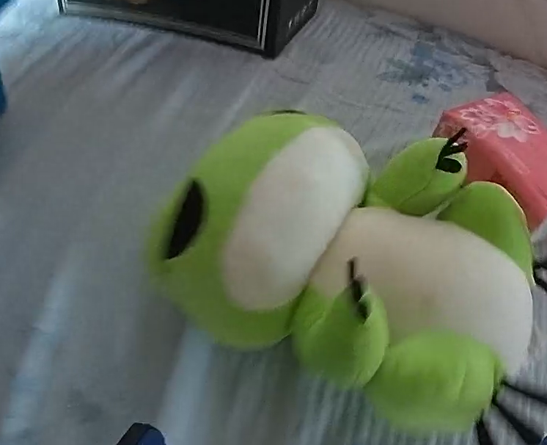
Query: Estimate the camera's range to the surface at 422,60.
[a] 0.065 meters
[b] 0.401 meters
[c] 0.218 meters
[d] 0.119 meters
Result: b
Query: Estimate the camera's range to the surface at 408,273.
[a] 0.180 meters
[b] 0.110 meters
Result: a
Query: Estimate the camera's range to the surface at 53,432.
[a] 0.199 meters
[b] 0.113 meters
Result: a
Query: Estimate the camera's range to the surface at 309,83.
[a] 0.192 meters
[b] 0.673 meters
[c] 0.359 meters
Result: c
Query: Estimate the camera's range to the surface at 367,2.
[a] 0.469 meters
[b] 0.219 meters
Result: a
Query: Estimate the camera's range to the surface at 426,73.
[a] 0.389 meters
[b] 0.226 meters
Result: a
